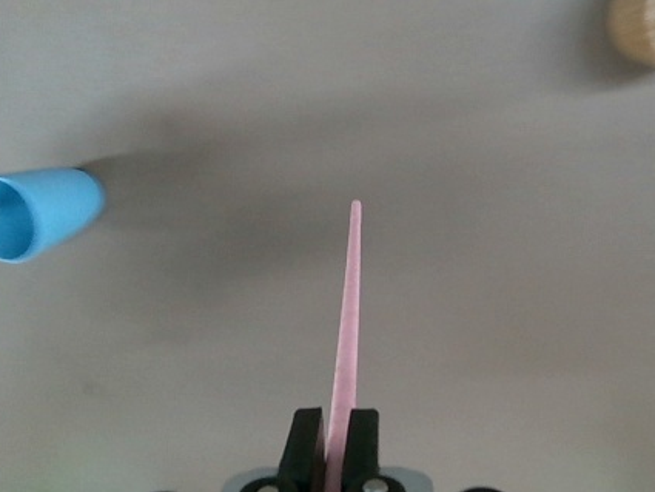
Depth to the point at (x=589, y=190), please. 49.3 cm
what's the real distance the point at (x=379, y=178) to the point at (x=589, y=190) 18.3 cm
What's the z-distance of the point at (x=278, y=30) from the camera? 51.6 cm
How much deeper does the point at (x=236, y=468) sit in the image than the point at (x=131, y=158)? 11.0 cm
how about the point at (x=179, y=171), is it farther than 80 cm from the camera No
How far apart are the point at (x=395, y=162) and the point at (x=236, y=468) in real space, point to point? 41.0 cm
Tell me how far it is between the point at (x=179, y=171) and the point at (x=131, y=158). 5.1 cm
